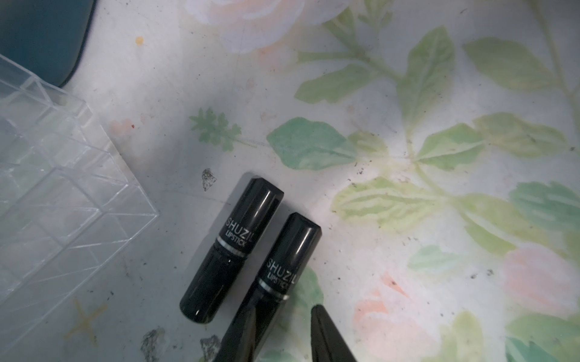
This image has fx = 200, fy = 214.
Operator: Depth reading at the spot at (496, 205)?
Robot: 11.2 centimeters
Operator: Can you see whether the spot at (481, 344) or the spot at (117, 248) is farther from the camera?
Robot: the spot at (117, 248)
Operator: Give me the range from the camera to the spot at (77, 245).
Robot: 12.9 centimeters
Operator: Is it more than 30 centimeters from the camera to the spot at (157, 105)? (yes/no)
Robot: no
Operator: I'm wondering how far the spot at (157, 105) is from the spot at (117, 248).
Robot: 8.9 centimeters
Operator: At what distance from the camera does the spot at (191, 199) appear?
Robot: 12.7 centimeters
